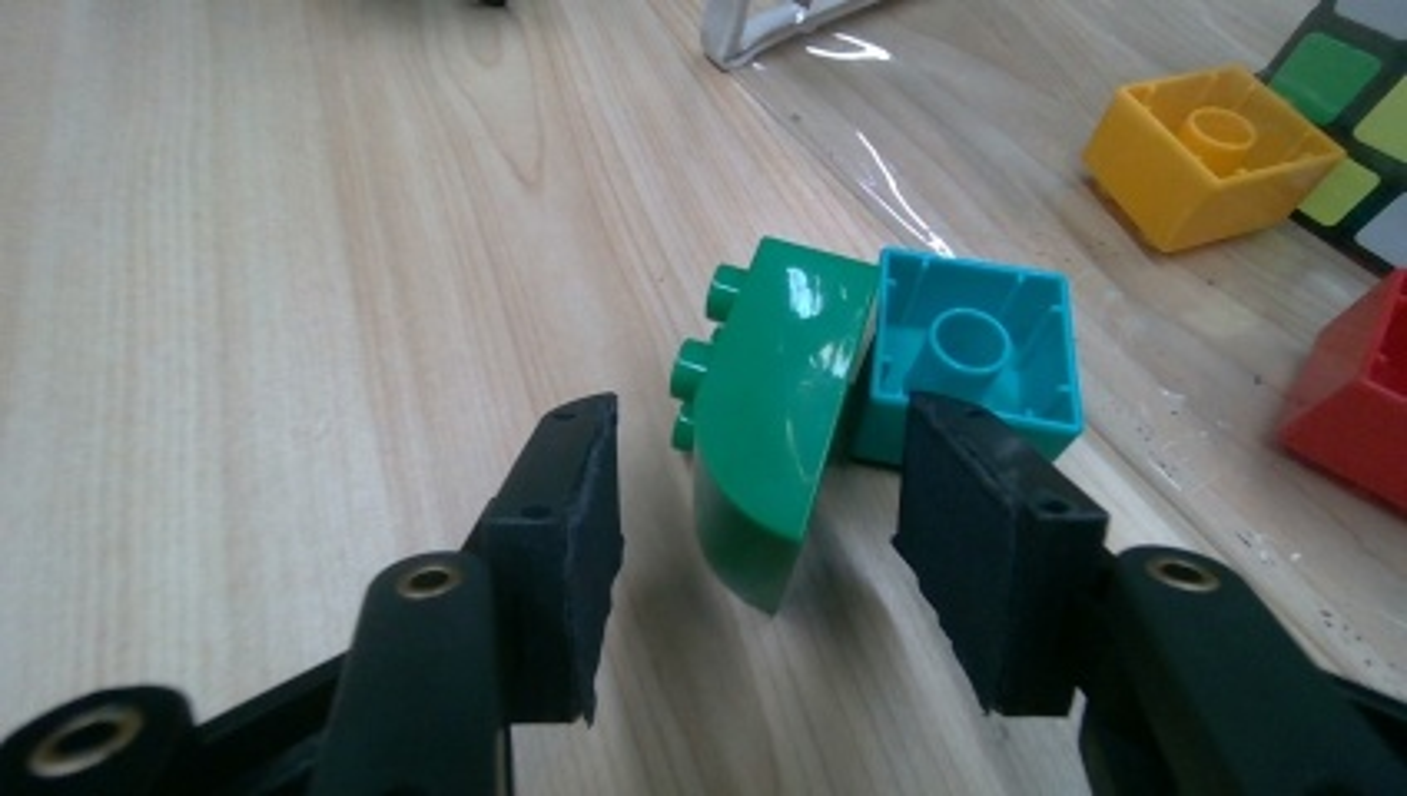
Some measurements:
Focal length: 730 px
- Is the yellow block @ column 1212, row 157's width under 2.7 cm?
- Nope.
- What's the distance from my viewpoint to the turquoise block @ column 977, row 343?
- 11.9 cm.
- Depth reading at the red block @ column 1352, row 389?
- 11.2 cm.
